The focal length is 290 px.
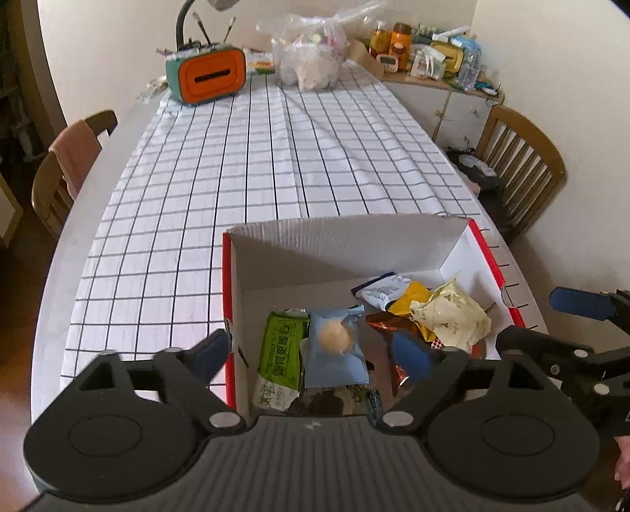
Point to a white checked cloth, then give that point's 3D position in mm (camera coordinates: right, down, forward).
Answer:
[276,166], at (-64, -175, 515)

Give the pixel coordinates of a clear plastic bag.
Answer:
(311,59)

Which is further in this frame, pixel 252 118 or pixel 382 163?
pixel 252 118

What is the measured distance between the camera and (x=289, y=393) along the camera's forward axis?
0.888 feet

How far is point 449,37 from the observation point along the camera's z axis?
0.883m

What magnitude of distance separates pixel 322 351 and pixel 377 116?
0.620 metres

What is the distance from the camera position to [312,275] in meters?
0.358

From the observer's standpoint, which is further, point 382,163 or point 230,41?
point 230,41

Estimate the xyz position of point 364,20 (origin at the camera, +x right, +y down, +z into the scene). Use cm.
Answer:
(19.9, -91.4, 82.0)

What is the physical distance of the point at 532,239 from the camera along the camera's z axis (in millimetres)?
921

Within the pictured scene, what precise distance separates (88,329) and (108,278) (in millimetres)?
82

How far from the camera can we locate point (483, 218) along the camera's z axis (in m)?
0.476

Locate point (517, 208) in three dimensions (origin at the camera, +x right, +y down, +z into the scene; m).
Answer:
(0.819, -0.216, 0.950)

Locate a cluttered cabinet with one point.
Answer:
[441, 95]

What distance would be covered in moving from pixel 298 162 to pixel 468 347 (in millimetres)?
428

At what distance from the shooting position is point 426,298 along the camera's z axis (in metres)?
0.263

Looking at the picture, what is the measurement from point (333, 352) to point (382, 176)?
0.361 meters

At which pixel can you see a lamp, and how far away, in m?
(211,77), 0.615 m

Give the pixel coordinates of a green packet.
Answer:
(280, 351)

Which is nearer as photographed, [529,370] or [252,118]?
[529,370]

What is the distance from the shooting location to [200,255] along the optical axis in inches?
15.28

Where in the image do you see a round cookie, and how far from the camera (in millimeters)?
[335,347], 276 millimeters

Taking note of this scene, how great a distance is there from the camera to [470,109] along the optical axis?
37.01 inches
